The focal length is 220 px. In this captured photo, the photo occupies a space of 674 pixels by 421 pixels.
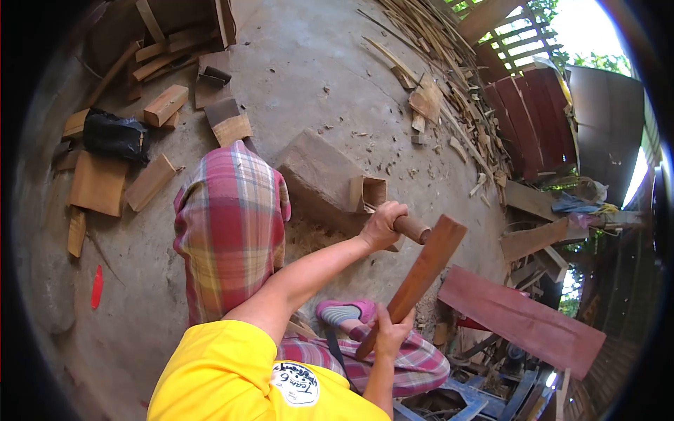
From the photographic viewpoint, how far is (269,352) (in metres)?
0.177

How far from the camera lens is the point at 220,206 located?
16.1 cm

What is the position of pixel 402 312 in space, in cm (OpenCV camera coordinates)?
(11.2, 17.7, 35.6)

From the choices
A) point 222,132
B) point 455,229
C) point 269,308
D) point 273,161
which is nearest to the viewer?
point 269,308

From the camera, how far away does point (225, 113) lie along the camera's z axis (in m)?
0.512

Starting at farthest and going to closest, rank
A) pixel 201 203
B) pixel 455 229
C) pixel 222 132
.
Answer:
pixel 222 132
pixel 455 229
pixel 201 203

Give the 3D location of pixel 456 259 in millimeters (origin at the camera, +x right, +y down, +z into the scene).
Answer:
(687, 259, 1141)

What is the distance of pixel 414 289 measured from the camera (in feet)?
1.111

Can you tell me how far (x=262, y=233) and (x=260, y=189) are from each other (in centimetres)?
4.4

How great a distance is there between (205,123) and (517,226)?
2.943 metres

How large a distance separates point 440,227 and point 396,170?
0.609 meters

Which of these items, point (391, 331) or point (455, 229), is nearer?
point (455, 229)

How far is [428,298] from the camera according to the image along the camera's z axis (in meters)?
1.016

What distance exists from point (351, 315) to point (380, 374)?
1.056ft

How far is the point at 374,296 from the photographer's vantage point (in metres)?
0.822

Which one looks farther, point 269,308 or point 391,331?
point 391,331

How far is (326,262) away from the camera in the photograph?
34.8 cm

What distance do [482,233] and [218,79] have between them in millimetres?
1784

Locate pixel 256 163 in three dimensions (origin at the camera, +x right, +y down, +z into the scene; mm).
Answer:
(-80, -49, 188)

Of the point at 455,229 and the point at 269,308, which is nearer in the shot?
the point at 269,308

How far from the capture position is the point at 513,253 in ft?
5.752

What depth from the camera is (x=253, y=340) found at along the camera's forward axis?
0.169m

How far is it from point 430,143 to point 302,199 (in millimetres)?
760
